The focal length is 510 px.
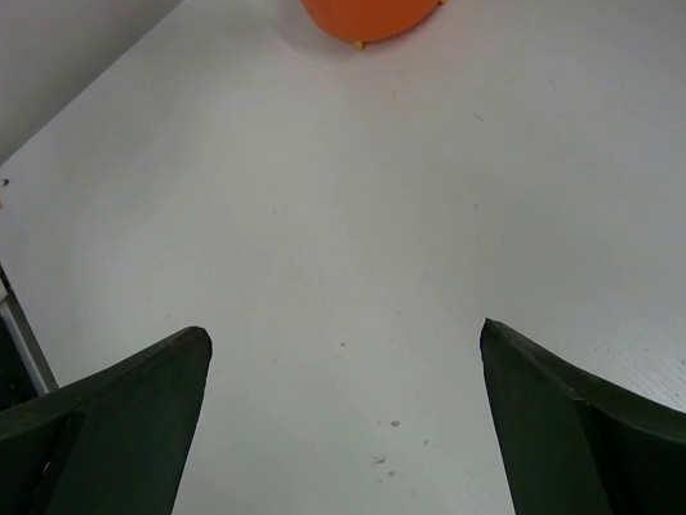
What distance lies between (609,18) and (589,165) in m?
0.141

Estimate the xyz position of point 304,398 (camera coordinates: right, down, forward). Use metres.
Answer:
(-0.028, 0.104, 0.375)

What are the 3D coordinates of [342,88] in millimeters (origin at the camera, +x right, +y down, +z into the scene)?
(0, -157, 478)

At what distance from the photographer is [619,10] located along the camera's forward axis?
1.352ft

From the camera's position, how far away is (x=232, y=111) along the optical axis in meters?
0.513

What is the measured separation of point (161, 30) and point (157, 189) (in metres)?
0.224

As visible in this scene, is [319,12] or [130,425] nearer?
[130,425]

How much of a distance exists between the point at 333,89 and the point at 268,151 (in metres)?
0.084

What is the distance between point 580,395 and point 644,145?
1.130 ft

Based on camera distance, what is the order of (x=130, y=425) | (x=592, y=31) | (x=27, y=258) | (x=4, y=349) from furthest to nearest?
1. (x=27, y=258)
2. (x=4, y=349)
3. (x=592, y=31)
4. (x=130, y=425)

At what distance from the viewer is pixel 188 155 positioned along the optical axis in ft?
1.675

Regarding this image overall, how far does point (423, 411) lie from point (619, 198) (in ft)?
0.671

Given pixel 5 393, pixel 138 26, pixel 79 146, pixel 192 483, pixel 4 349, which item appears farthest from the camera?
pixel 138 26

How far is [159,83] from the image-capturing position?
1.864ft

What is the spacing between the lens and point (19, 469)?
69 millimetres

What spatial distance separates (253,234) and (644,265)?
303 mm

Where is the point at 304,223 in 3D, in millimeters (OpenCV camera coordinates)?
(-32, -28, 434)

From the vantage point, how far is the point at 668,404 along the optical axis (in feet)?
0.974

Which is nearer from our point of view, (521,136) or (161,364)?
(161,364)

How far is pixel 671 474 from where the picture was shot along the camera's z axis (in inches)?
2.19

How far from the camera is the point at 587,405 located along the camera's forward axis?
0.082 meters

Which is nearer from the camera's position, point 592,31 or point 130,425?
point 130,425

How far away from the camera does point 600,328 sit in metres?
0.326
